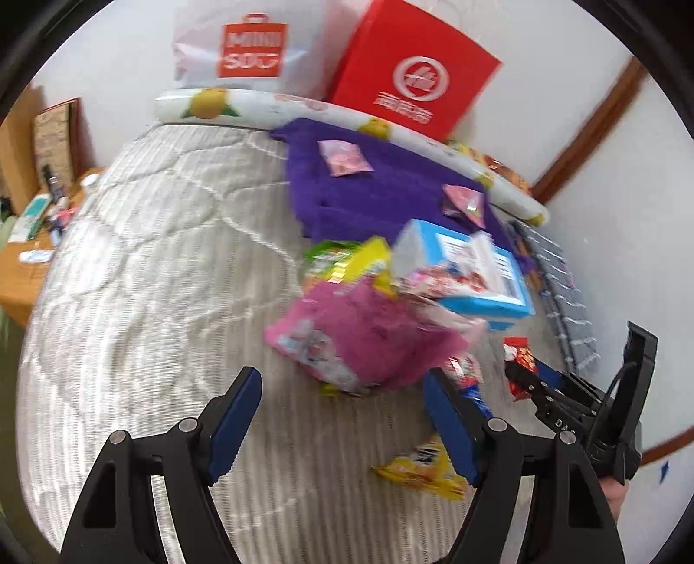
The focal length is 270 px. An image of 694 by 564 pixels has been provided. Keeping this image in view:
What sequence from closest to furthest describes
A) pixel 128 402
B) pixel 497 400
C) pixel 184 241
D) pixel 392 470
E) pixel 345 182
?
pixel 128 402 → pixel 392 470 → pixel 184 241 → pixel 497 400 → pixel 345 182

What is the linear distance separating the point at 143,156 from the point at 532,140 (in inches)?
34.07

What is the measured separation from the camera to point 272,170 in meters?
0.29

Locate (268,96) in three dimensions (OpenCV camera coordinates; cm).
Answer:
(-10.0, -28.0, 27.5)

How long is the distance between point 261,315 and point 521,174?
0.84 m

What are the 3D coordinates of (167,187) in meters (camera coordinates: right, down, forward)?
(-0.188, -0.122, 0.222)

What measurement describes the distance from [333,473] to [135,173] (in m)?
0.36

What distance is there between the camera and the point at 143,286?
17.1 centimetres

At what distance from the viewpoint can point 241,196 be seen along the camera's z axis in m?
0.25

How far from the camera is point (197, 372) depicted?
16.1 centimetres

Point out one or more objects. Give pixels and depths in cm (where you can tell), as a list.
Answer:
- purple cloth [368, 186]: 32.9 cm
- wooden table [26, 269]
- red packet [520, 355]: 22.4 cm
- red paper bag [412, 73]
- white shopping bag [243, 47]
- pink snack bag [360, 334]: 15.2 cm

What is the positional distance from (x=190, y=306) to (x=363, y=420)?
159mm

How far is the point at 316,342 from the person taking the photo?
0.540 feet

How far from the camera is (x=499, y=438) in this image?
6.4cm

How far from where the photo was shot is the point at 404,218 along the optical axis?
32.2 cm

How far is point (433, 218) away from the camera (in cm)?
35.4

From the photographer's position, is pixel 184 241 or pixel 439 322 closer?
pixel 439 322

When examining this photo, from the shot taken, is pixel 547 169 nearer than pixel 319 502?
No
